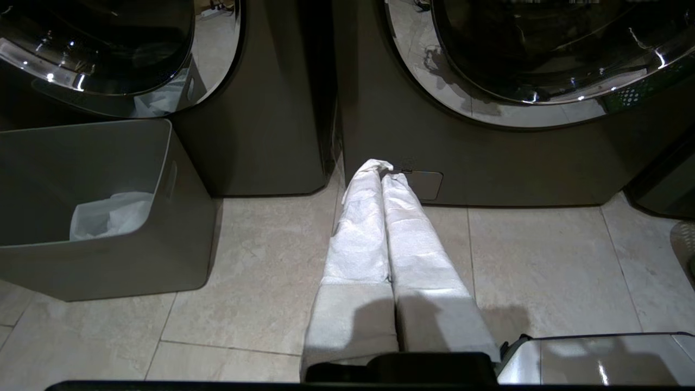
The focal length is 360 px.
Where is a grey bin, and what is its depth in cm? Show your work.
Position in the image: (71, 164)
Opposite edges: (97, 123), (112, 297)
Size in the image = sqrt((112 - 97)^2 + (297 - 123)^2) = 175 px
True size: about 37.5 cm
Distance from the camera = focal length * true size / size in the image = 360 * 37.5 / 175 = 77.1 cm
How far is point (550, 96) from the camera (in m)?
0.601
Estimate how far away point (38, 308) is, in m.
0.822
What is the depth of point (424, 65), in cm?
56.3
